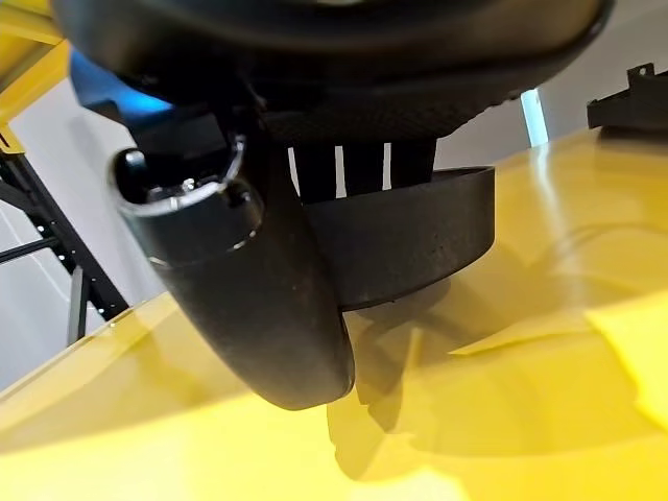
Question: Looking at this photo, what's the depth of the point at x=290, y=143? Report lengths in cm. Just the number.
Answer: 6.9

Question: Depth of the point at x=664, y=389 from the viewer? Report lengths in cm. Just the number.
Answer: 7.3

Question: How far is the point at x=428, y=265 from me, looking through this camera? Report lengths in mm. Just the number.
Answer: 81

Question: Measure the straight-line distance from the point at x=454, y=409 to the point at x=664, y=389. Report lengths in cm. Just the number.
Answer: 4.9

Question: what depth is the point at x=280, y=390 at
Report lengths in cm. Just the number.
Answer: 7.2

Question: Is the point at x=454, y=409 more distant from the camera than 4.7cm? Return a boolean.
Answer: True

